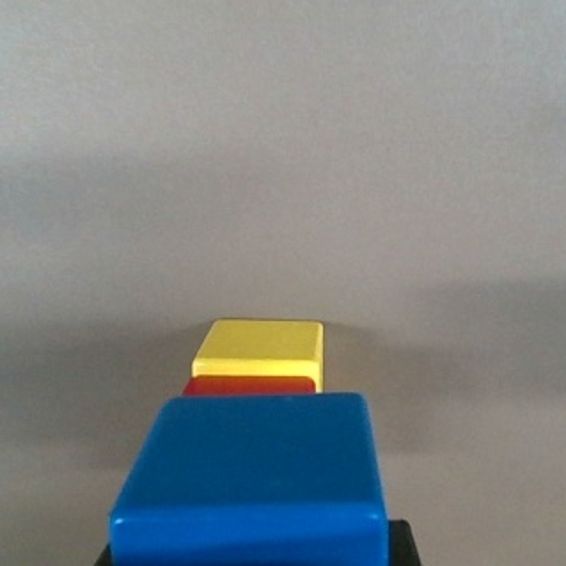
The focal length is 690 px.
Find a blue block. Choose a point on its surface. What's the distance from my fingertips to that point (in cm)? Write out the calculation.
Where the fingertips would meet: pixel (262, 552), depth ~ 16.4 cm
Blue block: pixel (251, 513), depth ~ 12.1 cm
Ahead = object depth - fingertip depth = 12.1 - 16.4 = -4.3 cm
Right of the fingertips ~ 0.1 cm
Down from the fingertips ~ -2.3 cm
Total distance = sqrt(ahead**2 + right**2 + down**2) = sqrt((-4.3)**2 + 0.1**2 + (-2.3)**2) = 4.9 cm
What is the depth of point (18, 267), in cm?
30.8
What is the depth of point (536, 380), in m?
0.312
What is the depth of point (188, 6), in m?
0.271
